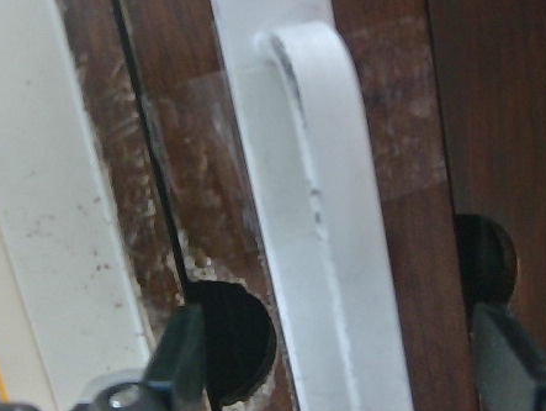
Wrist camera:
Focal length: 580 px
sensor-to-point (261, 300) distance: 16.1 cm
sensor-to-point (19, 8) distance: 13.7 cm
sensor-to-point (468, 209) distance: 17.2 cm
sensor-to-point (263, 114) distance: 14.3 cm
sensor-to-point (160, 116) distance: 14.5 cm
